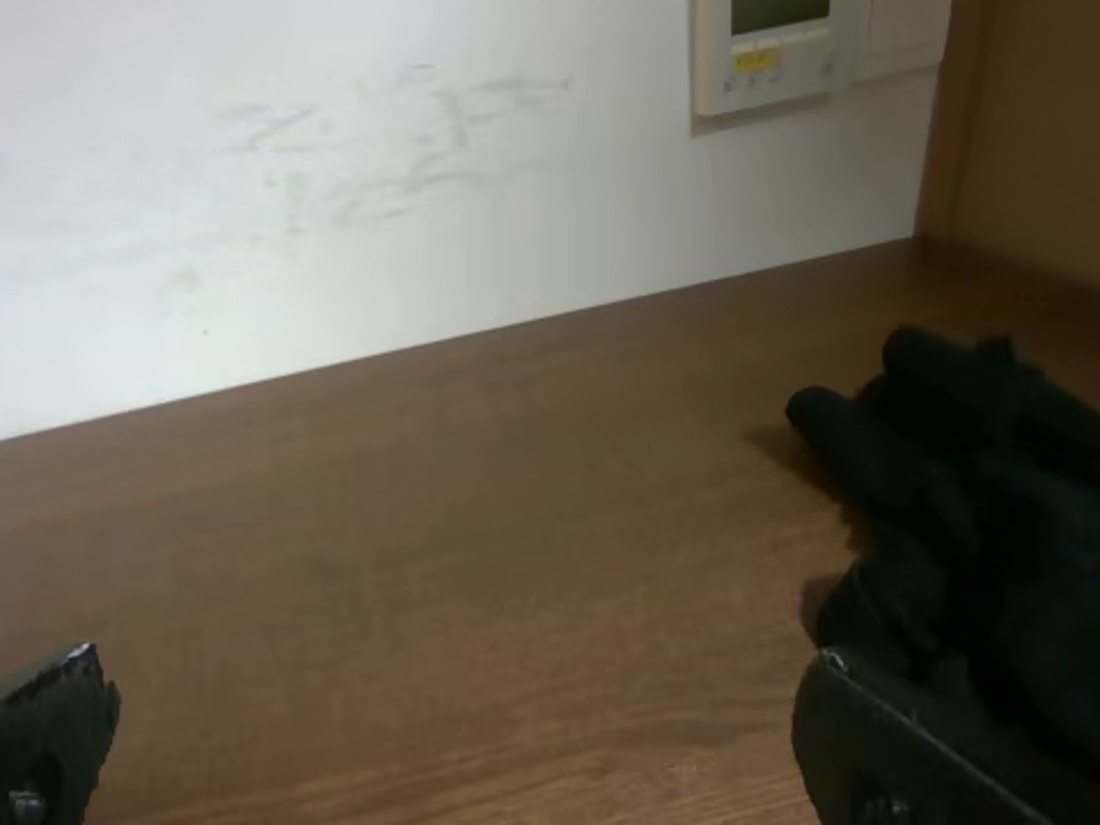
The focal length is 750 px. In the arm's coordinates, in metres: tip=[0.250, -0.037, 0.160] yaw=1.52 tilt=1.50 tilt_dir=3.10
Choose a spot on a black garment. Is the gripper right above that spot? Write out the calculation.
Black garment: at (1016, 596)
Going straight down, the gripper lands: below the picture
Gap right in the picture ≈ 0.180 m
Gap up in the picture ≈ 0.131 m
Picture right, in the arm's axes = (cos(yaw), sin(yaw)) = (cos(1.52), sin(1.52)) = (0.051, 0.999)
Picture up, in the arm's axes = (-sin(yaw), cos(yaw)) = (-0.999, 0.051)
Move = gap right × picture right + gap up × picture up = 0.180 × (0.051, 0.999) + 0.131 × (-0.999, 0.051) = (-0.122, 0.187) m
Goal = tip + move = (0.250, -0.037) + (-0.122, 0.187) = (0.128, 0.150) m
Distance to move = √((-0.122)² + 0.187²) = 0.223 m
Lined up (within 0.02 m)? 0.223 ≥ 0.02, so no
